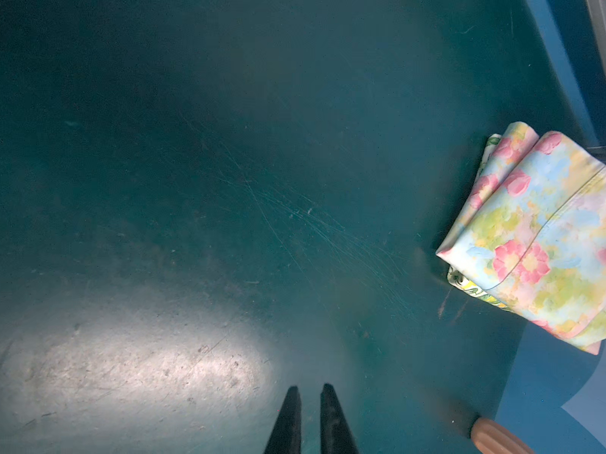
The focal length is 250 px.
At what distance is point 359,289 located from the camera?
0.25m

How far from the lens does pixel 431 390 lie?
349mm

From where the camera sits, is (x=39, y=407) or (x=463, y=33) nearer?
(x=39, y=407)

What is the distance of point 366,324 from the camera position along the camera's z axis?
0.27 meters

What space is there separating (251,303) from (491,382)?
1.690 feet

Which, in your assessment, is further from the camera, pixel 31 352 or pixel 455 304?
pixel 455 304

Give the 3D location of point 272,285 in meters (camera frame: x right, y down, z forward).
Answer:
(-0.025, 0.046, 0.207)

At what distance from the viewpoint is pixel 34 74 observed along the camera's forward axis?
133mm

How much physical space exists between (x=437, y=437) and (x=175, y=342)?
435mm

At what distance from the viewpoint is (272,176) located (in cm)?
19.6

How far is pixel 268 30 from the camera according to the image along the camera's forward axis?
0.595ft

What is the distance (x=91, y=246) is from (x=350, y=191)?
189 millimetres

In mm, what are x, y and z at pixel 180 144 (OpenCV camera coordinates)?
(-77, -47, 165)

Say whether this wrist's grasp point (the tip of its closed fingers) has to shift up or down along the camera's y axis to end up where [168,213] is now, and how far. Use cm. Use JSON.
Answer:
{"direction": "up", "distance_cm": 6.4}

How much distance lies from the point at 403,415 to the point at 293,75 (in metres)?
0.39

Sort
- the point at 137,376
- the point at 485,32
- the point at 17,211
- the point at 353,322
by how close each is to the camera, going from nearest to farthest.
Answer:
1. the point at 17,211
2. the point at 137,376
3. the point at 353,322
4. the point at 485,32

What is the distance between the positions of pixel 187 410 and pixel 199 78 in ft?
0.71

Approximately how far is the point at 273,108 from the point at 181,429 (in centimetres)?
23.4

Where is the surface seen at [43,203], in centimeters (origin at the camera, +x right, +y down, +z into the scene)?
(-13.6, -1.1, 13.9)

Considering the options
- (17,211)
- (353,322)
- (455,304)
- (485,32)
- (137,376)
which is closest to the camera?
(17,211)

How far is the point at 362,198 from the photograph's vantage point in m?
0.24

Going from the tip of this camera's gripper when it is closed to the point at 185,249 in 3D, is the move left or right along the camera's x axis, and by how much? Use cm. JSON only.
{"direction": "left", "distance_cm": 8.2}

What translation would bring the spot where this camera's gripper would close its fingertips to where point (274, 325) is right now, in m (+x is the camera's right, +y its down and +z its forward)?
(-0.027, 0.023, 0.122)

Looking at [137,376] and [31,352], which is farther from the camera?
[137,376]

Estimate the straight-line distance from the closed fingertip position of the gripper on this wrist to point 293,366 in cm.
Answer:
15.2

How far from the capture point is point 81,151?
0.14 metres

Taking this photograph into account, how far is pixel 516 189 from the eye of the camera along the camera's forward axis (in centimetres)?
28.7
